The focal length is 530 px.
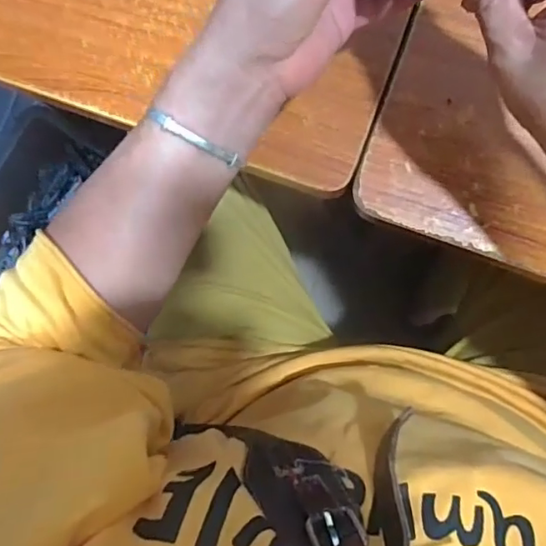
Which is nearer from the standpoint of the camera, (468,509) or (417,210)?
(468,509)

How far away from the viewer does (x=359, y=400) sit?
0.344 m

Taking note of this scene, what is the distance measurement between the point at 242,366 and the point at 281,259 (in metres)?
0.128

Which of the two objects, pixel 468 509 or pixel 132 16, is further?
pixel 132 16

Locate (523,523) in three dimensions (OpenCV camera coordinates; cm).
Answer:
(11.5, 11.3, 25.1)

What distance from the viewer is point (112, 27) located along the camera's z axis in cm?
39.8

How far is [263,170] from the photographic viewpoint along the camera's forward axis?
1.226 ft

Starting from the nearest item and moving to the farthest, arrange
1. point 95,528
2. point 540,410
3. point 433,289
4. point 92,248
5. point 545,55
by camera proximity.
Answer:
point 95,528, point 545,55, point 92,248, point 540,410, point 433,289

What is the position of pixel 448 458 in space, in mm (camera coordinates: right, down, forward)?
(90, 94, 280)

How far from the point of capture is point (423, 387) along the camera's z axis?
0.397 metres

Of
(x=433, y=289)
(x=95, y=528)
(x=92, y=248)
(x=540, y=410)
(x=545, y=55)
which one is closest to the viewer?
(x=95, y=528)

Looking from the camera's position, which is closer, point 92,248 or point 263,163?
point 92,248

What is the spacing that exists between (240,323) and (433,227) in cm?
18.8

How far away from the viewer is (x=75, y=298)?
292 millimetres

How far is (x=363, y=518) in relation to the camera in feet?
0.814

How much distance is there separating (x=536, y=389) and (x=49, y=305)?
1.173ft

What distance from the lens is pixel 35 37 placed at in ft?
1.330

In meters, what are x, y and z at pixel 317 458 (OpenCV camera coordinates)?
(0.022, 0.092, 0.274)

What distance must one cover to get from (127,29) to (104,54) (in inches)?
1.03

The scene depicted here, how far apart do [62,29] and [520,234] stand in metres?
0.373

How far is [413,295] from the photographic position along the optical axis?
2.757 ft

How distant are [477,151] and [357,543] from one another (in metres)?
0.260

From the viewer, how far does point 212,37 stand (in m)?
0.258
